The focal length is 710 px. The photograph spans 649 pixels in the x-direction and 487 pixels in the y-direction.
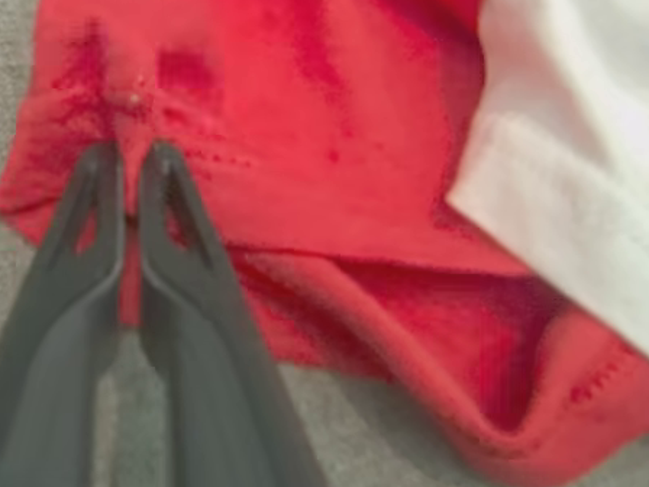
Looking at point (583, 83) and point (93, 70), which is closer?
point (93, 70)

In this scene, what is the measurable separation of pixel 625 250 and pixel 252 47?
65 mm

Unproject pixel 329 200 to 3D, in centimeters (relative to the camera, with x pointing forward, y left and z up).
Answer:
(11.8, -0.1, 0.7)

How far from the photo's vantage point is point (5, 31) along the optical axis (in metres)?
0.111

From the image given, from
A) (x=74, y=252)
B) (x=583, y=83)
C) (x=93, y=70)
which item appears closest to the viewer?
(x=74, y=252)

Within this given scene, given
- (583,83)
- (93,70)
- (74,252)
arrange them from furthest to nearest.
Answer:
(583,83)
(93,70)
(74,252)

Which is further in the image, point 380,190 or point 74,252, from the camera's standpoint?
point 380,190

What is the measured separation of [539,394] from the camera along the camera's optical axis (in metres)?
0.113

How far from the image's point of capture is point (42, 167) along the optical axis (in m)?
0.100

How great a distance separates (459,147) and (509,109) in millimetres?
16

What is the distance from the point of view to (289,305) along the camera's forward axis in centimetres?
11.3

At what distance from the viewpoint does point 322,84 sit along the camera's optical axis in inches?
5.20

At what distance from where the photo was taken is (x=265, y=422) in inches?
2.75

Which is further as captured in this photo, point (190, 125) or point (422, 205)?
point (422, 205)

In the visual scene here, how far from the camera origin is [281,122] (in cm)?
12.5

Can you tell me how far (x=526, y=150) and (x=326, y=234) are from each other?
0.035 m

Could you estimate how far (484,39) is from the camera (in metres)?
0.140

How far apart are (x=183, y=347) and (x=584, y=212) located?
0.227ft

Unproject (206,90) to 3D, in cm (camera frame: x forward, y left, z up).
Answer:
(11.6, 1.9, 2.5)

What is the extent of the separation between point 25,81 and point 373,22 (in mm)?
70

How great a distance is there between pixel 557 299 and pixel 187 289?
0.231 ft

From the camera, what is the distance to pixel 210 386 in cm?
7.2

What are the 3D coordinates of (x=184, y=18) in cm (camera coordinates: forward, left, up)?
(11.3, 2.2, 3.7)
